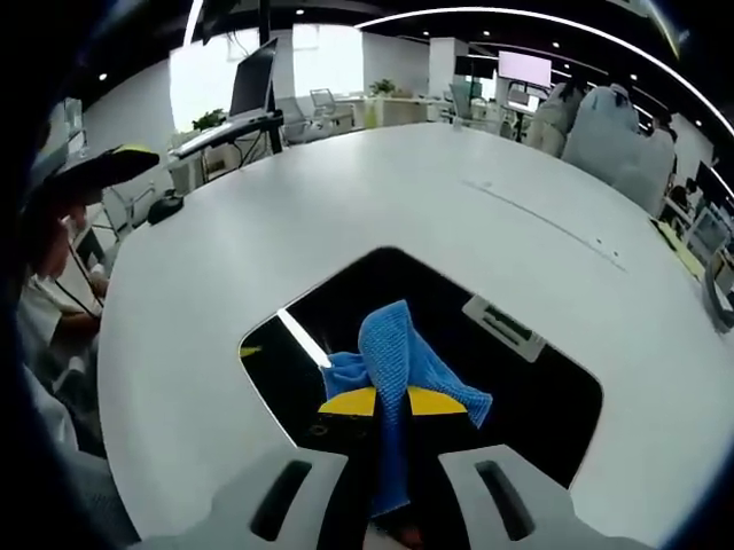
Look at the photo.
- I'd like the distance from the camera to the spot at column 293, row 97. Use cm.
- 208.9 centimeters
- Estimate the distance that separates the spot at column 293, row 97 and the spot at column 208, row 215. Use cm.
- 280.9 centimeters
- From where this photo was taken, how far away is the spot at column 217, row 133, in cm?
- 41.3 centimeters
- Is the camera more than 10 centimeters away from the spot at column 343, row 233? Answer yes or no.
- yes
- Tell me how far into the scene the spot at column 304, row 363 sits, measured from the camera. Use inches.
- 5.6 inches
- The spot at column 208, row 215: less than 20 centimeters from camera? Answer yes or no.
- no
